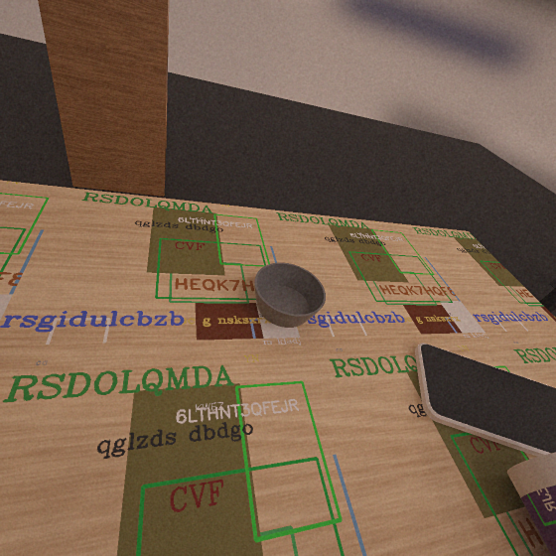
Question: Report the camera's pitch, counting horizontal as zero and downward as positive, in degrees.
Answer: approx. 41°

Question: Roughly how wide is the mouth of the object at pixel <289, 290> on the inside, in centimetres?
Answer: approx. 5.9 cm

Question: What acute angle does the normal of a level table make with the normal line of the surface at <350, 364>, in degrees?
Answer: approx. 0°

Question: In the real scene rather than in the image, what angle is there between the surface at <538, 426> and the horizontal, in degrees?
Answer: approx. 0°

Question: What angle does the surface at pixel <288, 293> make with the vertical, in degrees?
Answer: approx. 89°

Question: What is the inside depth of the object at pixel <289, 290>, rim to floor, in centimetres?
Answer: approx. 2.1 cm

